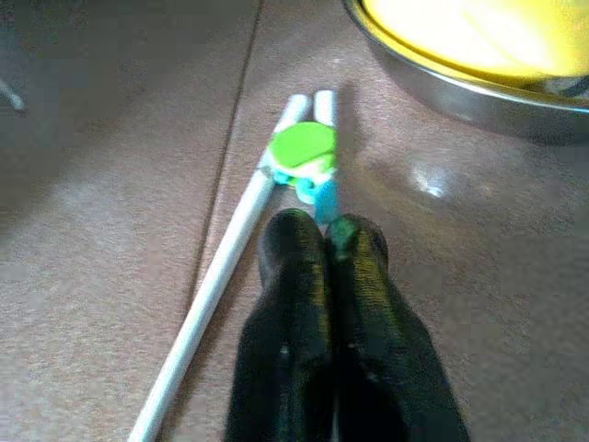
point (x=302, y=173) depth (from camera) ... 12.7 centimetres
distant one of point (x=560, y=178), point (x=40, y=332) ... point (x=560, y=178)
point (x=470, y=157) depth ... 13.7 centimetres
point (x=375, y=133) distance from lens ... 14.5 centimetres
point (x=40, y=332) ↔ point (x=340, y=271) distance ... 9.2 centimetres
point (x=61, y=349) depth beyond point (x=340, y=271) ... 2.8 centimetres
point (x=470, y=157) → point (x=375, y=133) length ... 3.6 centimetres
